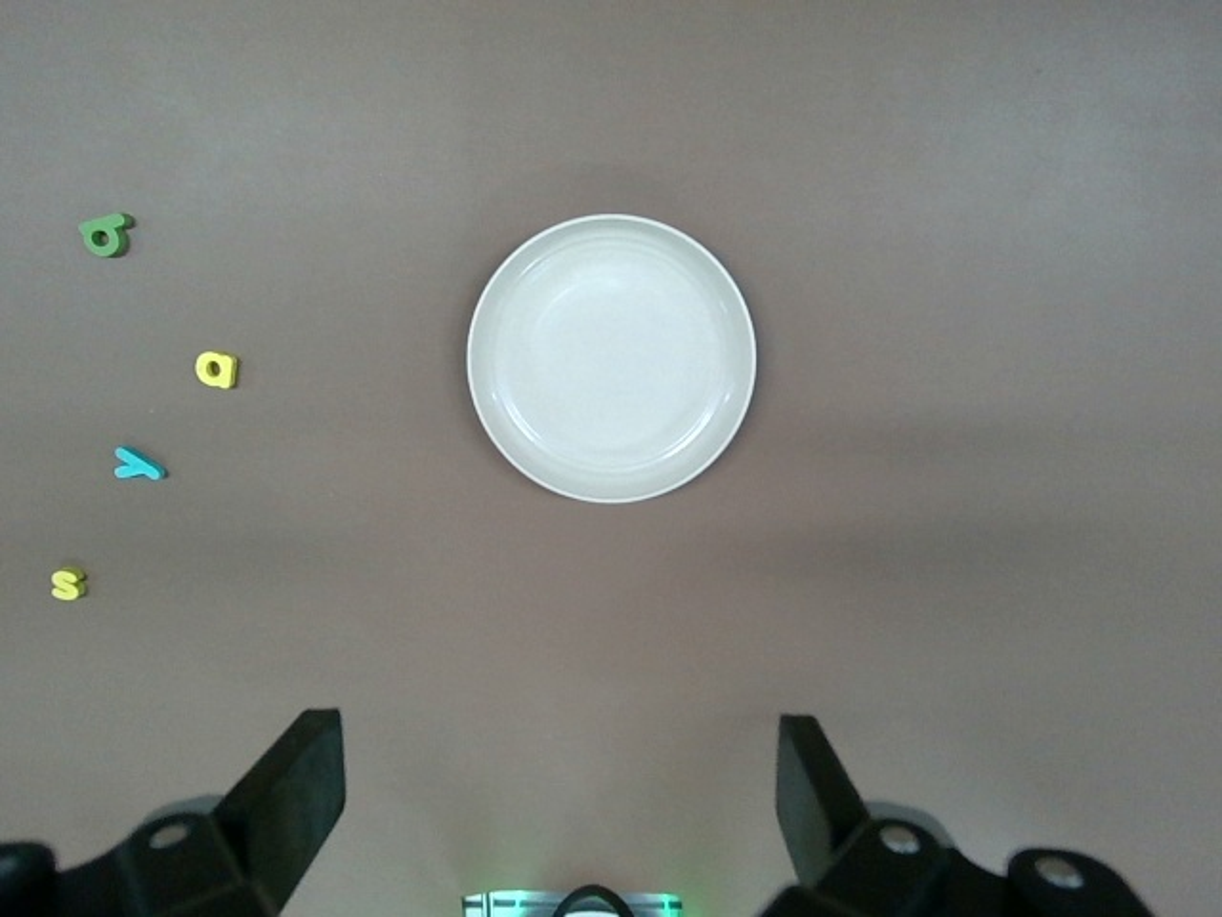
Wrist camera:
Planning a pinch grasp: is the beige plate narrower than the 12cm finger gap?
no
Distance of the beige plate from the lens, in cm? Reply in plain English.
Looks like 52.5cm.
